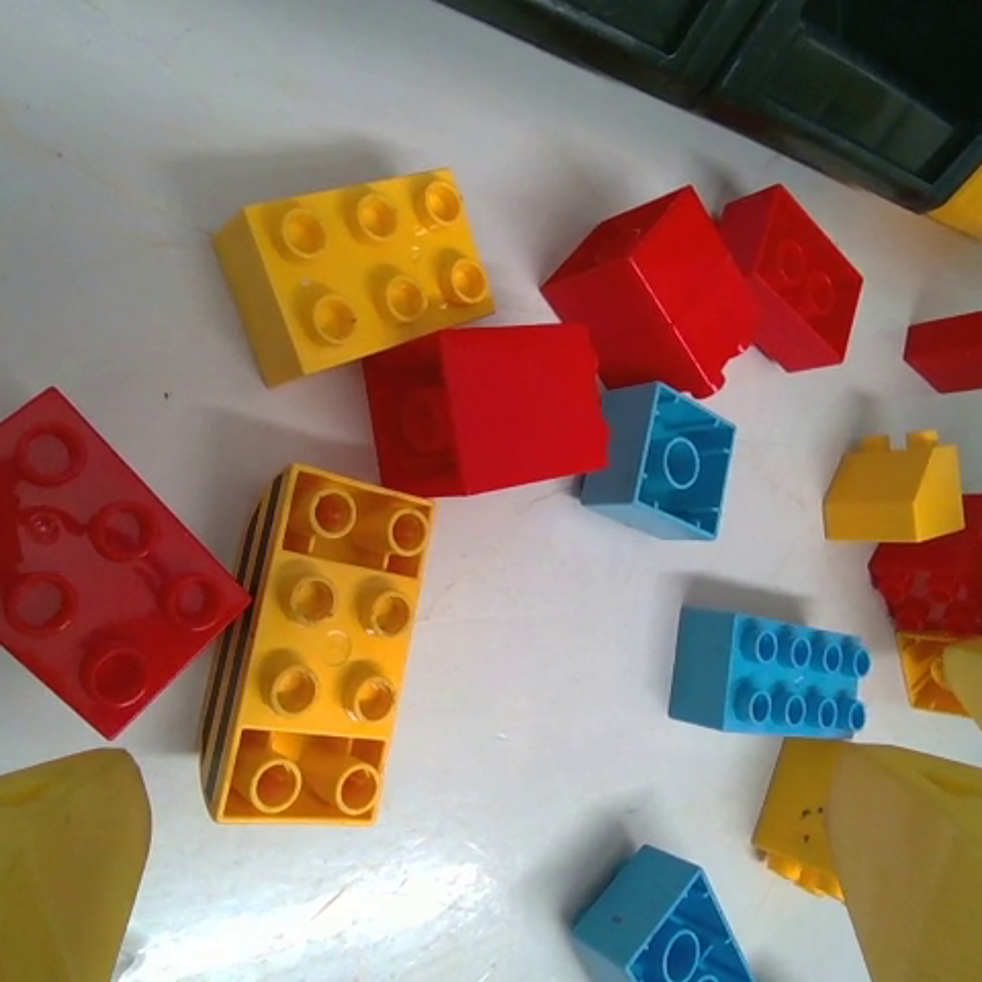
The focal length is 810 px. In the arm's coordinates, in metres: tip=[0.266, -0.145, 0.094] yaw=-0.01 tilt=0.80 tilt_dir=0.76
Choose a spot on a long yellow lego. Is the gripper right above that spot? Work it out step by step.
Long yellow lego: at (299, 706)
Where the gripper would land: (286, 713)
Gap right in the picture ≈ 0.002 m
Gap up in the picture ≈ 0.001 m
Picture right, in the arm's axes = (cos(yaw), sin(yaw)) = (cos(-0.01), sin(-0.01)) = (1.000, -0.010)
Picture up, in the arm's axes = (-sin(yaw), cos(yaw)) = (0.010, 1.000)
Move = gap right × picture right + gap up × picture up = 0.002 × (1.000, -0.010) + 0.001 × (0.010, 1.000) = (0.002, 0.001) m
Target = tip + move = (0.266, -0.145) + (0.002, 0.001) = (0.268, -0.144) m
Distance to move = √(0.002² + 0.001²) = 0.002 m
Lined up (within 0.02 m)? 0.002 < 0.02, so yes
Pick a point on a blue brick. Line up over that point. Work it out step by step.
Blue brick: at (749, 674)
Where the gripper would land: (286, 713)
Gap right in the picture ≈ 0.133 m
Gap up in the picture ≈ -0.007 m, after correcting for the viewing angle (in raw pixels, the point is above the landing spot)
Picture right, in the arm's axes = (cos(yaw), sin(yaw)) = (cos(-0.01), sin(-0.01)) = (1.000, -0.010)
Picture up, in the arm's axes = (-sin(yaw), cos(yaw)) = (0.010, 1.000)
Move = gap right × picture right + gap up × picture up = 0.133 × (1.000, -0.010) + (-0.007) × (0.010, 1.000) = (0.133, -0.008) m
Target = tip + move = (0.266, -0.145) + (0.133, -0.008) = (0.399, -0.153) m
Distance to move = √(0.133² + (-0.008)²) = 0.133 m
Already lined up (within 0.02 m)? 0.133 ≥ 0.02, so no
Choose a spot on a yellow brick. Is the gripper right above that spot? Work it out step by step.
Yellow brick: at (354, 271)
Where the gripper would land: (286, 713)
Gap right in the picture ≈ 0.013 m
Gap up in the picture ≈ 0.081 m
Picture right, in the arm's axes = (cos(yaw), sin(yaw)) = (cos(-0.01), sin(-0.01)) = (1.000, -0.010)
Picture up, in the arm's axes = (-sin(yaw), cos(yaw)) = (0.010, 1.000)
Move = gap right × picture right + gap up × picture up = 0.013 × (1.000, -0.010) + 0.081 × (0.010, 1.000) = (0.014, 0.081) m
Target = tip + move = (0.266, -0.145) + (0.014, 0.081) = (0.280, -0.064) m
Distance to move = √(0.014² + 0.081²) = 0.082 m
Lined up (within 0.02 m)? 0.082 ≥ 0.02, so no
